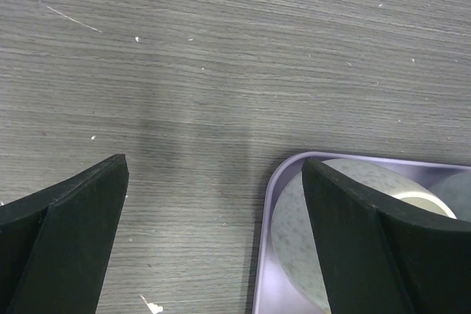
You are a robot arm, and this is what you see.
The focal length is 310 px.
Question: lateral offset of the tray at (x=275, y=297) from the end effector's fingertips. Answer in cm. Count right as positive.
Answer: +4.5

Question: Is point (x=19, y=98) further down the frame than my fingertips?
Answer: no

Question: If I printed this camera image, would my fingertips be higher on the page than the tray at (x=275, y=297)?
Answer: yes

